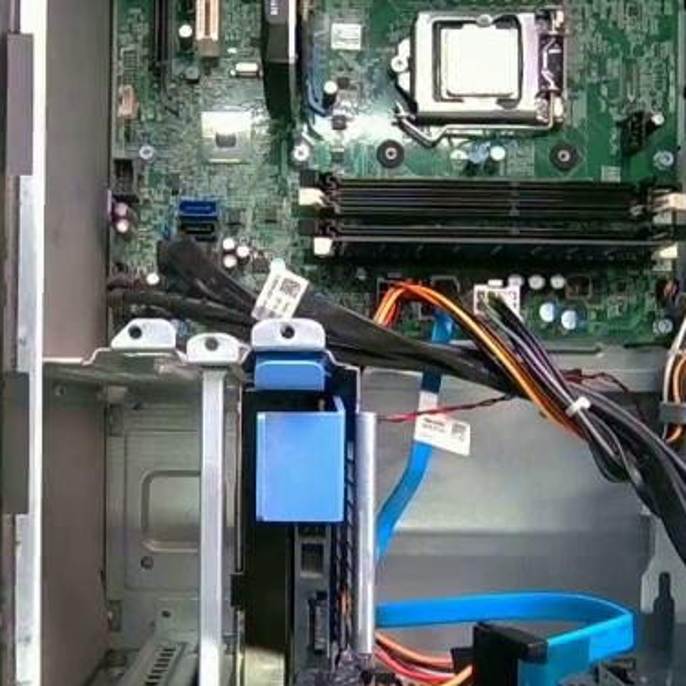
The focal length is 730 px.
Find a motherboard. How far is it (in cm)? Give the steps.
Pixel: (461, 134)
Edge pixels: (114, 157), (677, 157)
Size in pixels = 677 - 114 = 563 px
Real size ≈ 24.2 cm
Depth = focal length * real size / size in pixels = 730 * 24.2 / 563 = 31.4 cm
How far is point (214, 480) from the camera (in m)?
0.175
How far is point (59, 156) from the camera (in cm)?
24.3
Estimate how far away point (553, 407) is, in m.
0.257
